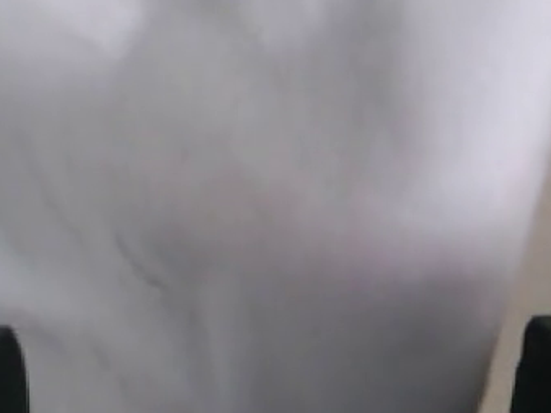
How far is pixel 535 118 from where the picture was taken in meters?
0.130

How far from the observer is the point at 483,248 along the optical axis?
0.462ft

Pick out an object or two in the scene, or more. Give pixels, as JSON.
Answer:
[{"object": "T-shirt", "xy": [237, 53]}]

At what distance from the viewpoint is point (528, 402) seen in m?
0.118

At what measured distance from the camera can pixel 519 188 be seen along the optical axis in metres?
0.135

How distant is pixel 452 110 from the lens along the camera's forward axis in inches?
5.34

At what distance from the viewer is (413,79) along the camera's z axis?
13.7 centimetres

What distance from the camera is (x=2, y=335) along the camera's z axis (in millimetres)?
111

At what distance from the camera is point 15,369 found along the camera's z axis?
0.116 m
